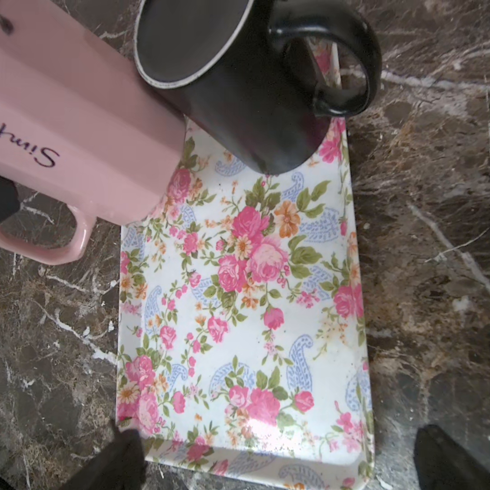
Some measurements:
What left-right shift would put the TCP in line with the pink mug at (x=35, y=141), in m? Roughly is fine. 0.11 m to the left
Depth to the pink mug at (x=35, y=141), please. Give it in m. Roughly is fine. Approximately 0.14 m
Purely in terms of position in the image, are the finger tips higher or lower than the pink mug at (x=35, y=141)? Lower
